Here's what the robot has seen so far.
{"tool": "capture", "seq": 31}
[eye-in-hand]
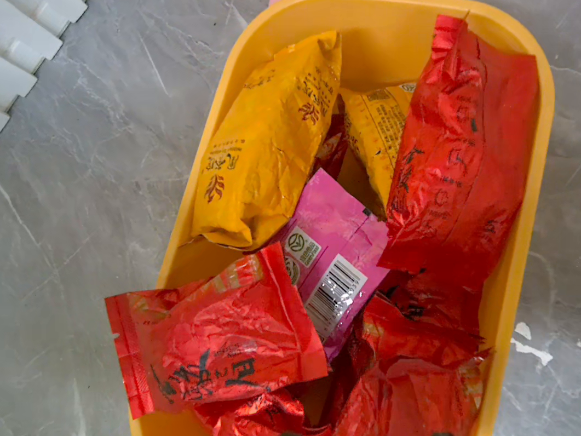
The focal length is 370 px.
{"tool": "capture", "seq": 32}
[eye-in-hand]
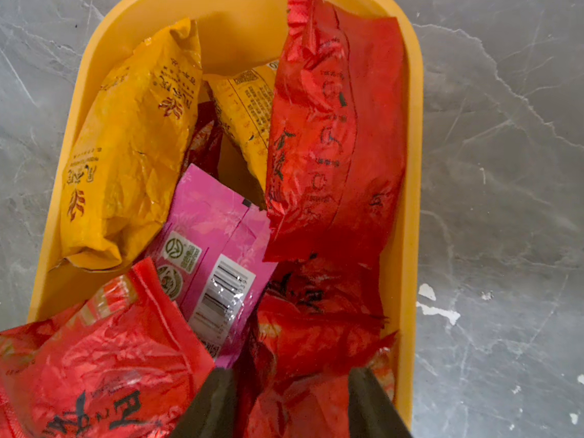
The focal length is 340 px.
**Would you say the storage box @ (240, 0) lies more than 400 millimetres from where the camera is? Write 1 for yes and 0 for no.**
0

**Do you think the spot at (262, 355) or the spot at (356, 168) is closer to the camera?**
The spot at (356, 168).

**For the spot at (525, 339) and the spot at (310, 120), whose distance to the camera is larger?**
The spot at (525, 339).

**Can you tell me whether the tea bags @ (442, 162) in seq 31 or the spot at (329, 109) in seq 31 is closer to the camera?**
The tea bags @ (442, 162) in seq 31.

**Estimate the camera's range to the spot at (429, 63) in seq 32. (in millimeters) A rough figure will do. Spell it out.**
Two hundred seven millimetres.

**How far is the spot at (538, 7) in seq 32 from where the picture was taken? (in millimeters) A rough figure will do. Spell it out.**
Two hundred two millimetres.

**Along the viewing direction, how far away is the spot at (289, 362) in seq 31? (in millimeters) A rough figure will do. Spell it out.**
One hundred forty-nine millimetres.

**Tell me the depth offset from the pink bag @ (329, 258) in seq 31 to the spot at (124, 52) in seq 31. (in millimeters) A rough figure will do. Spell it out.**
One hundred seventy-one millimetres.

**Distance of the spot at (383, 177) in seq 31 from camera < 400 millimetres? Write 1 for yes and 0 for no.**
1

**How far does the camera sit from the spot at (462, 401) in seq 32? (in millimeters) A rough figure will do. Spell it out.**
One hundred eighty-nine millimetres.

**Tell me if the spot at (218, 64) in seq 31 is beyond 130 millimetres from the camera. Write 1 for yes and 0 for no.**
1

